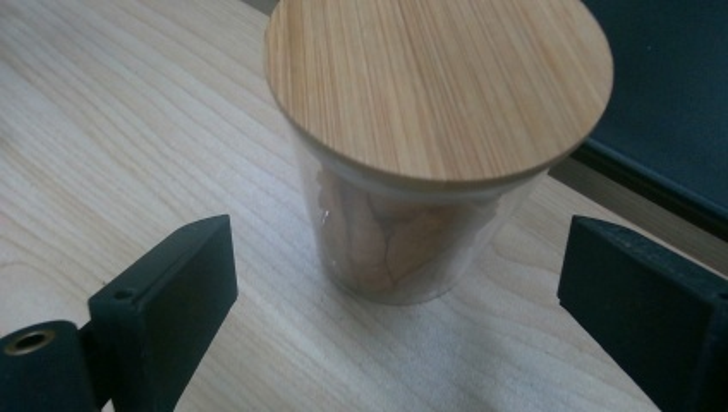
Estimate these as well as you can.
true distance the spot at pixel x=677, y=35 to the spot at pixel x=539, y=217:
14.3 centimeters
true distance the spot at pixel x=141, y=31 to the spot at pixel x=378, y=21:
17.2 centimeters
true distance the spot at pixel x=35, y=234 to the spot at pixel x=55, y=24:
12.5 centimeters
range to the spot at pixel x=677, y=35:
18.9 centimeters
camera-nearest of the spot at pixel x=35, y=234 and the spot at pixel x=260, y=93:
the spot at pixel x=35, y=234
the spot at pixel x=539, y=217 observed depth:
13.5 centimeters
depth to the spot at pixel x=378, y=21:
6.7 centimeters
